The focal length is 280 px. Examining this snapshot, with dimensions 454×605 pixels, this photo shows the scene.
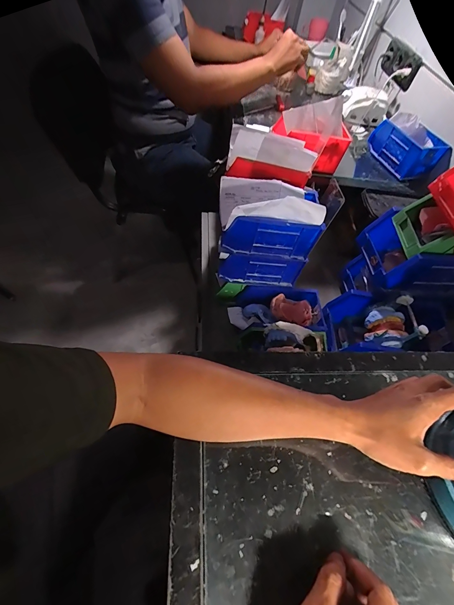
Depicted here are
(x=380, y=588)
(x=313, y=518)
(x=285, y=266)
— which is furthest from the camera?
(x=285, y=266)

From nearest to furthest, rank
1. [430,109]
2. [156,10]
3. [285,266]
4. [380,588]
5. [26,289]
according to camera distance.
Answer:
[380,588] → [285,266] → [156,10] → [430,109] → [26,289]

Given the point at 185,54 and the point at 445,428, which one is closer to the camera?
the point at 445,428

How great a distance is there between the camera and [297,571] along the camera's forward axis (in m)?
0.278

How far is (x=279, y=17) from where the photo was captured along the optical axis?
3.549 feet

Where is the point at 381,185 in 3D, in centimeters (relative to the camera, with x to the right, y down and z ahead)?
(39.2, -29.6, 71.9)

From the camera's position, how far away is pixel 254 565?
27.7 centimetres

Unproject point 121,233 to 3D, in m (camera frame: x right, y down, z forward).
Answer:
(-0.511, -0.335, 1.372)

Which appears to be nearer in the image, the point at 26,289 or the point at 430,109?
the point at 430,109

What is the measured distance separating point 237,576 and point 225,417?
5.62 inches

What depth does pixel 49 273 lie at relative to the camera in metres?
1.391

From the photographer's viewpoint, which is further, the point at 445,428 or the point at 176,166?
the point at 176,166

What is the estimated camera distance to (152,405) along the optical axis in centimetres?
30.0

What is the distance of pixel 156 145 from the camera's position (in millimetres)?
927

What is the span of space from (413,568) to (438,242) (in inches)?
17.40

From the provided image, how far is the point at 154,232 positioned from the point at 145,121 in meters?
0.575

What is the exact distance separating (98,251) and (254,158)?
1.137 meters

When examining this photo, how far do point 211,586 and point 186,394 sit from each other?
174 mm

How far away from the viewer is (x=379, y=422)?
0.956ft

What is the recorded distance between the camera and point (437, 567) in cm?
29.2

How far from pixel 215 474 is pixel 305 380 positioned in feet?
0.544

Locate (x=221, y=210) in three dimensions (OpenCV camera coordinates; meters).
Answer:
(-0.010, -0.171, 0.525)

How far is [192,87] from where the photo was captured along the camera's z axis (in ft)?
2.418
